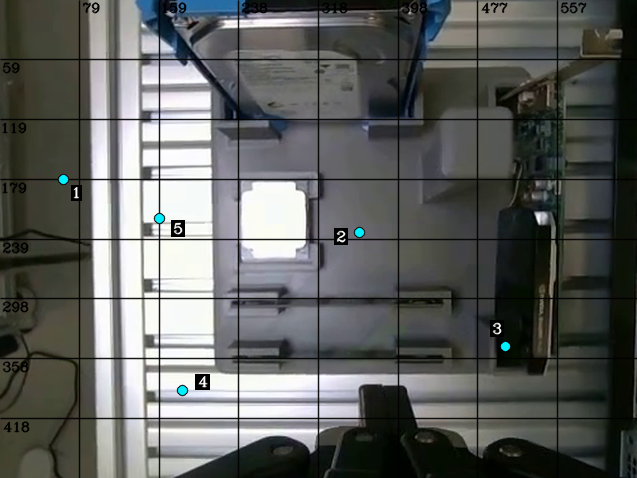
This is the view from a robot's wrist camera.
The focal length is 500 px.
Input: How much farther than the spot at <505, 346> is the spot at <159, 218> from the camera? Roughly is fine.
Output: 0.07 meters
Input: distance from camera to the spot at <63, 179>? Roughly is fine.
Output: 1.22 meters
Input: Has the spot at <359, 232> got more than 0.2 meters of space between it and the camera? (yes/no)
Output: yes
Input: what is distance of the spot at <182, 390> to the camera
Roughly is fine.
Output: 0.36 meters
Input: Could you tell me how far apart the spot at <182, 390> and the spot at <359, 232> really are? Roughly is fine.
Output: 0.17 meters
